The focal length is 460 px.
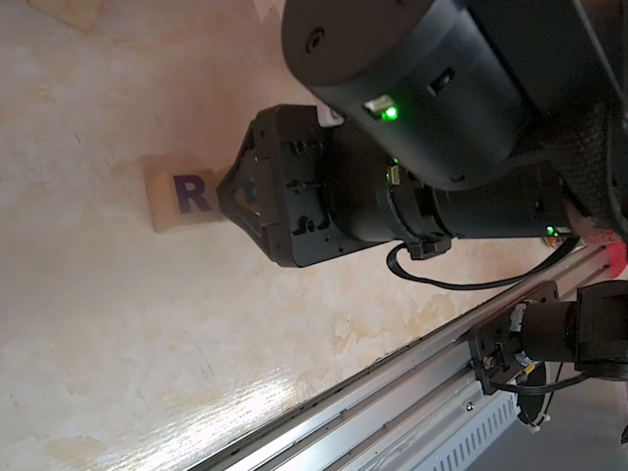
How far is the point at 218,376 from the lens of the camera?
0.959 ft

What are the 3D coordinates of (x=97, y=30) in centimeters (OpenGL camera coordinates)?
(-12.0, 10.5, -28.5)

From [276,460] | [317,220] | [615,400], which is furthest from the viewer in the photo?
[615,400]

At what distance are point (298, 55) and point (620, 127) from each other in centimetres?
7.9

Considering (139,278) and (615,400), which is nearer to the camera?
(139,278)

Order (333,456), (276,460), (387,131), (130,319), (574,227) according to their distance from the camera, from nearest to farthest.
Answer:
(387,131) → (574,227) → (130,319) → (276,460) → (333,456)

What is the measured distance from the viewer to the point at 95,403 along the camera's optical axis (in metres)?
0.248

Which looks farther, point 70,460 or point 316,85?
point 70,460

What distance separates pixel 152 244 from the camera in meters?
0.282

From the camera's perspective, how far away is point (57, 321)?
0.245 meters

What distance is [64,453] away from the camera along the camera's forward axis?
0.236m

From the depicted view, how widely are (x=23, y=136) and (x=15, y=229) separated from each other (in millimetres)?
45

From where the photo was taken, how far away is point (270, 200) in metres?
0.216

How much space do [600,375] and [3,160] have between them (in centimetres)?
50.3

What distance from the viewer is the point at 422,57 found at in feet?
0.340

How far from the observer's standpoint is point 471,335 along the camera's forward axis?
462mm

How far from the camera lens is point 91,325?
0.254 metres

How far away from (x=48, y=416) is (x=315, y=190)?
172mm

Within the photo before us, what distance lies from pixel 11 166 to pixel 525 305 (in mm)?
478

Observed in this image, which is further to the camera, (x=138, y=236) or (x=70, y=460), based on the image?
(x=138, y=236)

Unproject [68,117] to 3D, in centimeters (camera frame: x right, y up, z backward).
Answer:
(-13.0, 5.6, -26.7)

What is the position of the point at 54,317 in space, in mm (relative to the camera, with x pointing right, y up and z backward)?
(-133, -41, -245)

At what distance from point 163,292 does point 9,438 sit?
0.101 m
